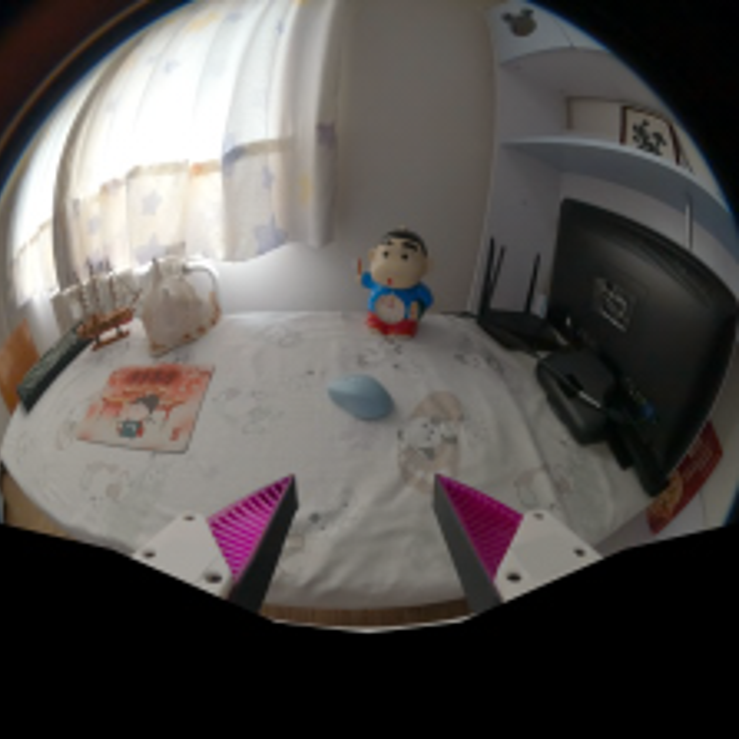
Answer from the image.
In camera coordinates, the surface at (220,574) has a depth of 0.06 metres.
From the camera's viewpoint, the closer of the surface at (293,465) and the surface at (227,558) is the surface at (227,558).
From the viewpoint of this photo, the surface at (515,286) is 0.85 metres away.
